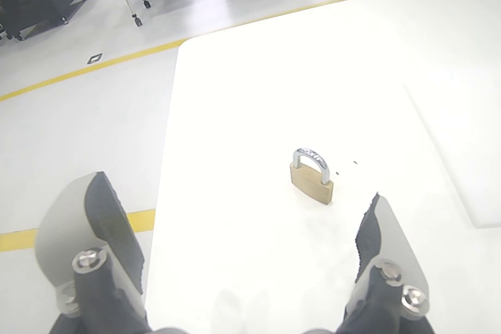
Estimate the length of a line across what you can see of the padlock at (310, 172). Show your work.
True size ≈ 4.6 cm
Edge pixels: (292, 160), (332, 188)
Apparent size = sqrt((332 - 292)^2 + (188 - 160)^2) = 49 px
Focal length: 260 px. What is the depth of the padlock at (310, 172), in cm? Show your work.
Depth = focal length * true size / apparent size = 260 * 4.6 / 49 = 24.4 cm
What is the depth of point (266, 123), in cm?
33.7
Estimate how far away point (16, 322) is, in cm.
108.7
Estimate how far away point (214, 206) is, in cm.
28.8
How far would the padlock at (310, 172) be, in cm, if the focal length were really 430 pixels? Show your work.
Depth = focal length * true size / apparent size = 430 * 4.6 / 49 = 40.4 cm
